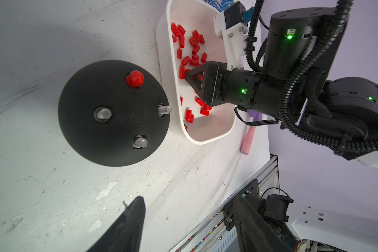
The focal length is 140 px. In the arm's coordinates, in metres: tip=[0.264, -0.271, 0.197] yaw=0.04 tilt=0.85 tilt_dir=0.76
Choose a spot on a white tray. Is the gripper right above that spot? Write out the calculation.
White tray: at (212, 139)
Going straight down, the gripper lands at: (120, 161)
Offset right in the picture ≈ 0.147 m
Offset up in the picture ≈ 0.030 m
Picture right, in the arm's axes = (cos(yaw), sin(yaw)) = (cos(0.04), sin(0.04)) = (0.999, 0.040)
Picture up, in the arm's axes = (-sin(yaw), cos(yaw)) = (-0.040, 0.999)
Move = offset right × picture right + offset up × picture up = 0.147 × (0.999, 0.040) + 0.030 × (-0.040, 0.999) = (0.146, 0.036) m
Goal = tip + move = (0.264, -0.271) + (0.146, 0.036) = (0.410, -0.235) m
Distance to move = √(0.146² + 0.036²) = 0.150 m
Lined up (within 0.02 m)? 0.150 ≥ 0.02, so no
